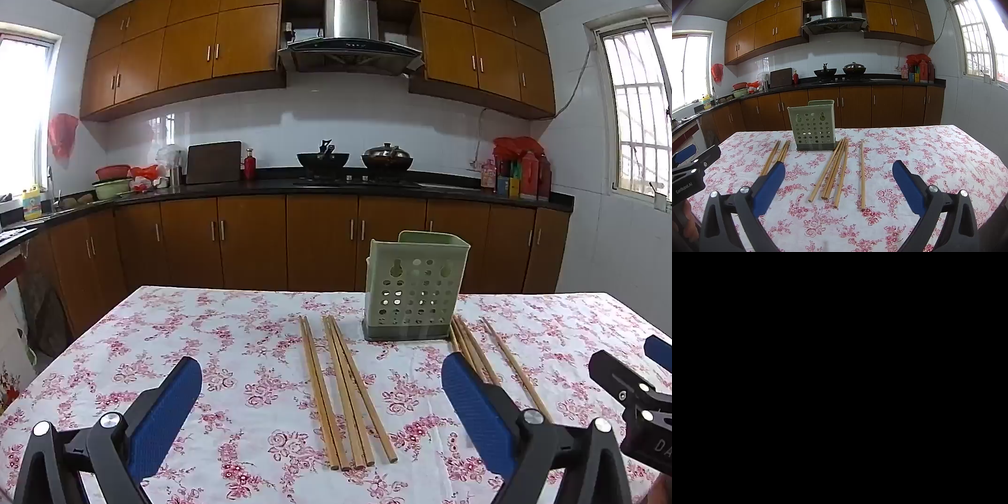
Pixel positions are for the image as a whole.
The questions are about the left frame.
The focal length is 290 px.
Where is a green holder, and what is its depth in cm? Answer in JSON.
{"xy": [413, 289], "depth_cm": 36.3}
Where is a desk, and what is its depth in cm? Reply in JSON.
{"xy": [238, 439], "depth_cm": 22.7}
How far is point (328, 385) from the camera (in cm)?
30.6
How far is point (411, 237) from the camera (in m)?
0.394
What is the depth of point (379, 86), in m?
1.709
